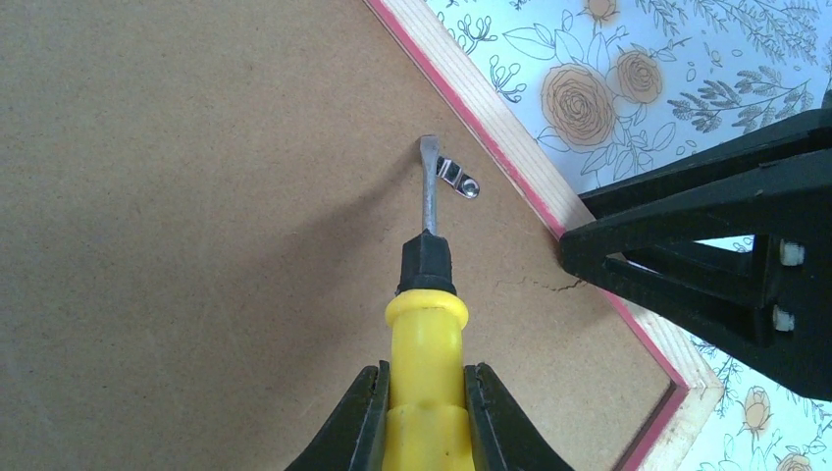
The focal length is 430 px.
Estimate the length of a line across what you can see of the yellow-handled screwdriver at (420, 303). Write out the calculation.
Real size ~ 1.6 cm
Opposite edges: (390, 303), (462, 303)
Apparent size = 462 - 390 = 72 px
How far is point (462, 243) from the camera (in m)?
0.146
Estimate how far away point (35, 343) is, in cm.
10.6
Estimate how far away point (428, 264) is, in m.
0.101
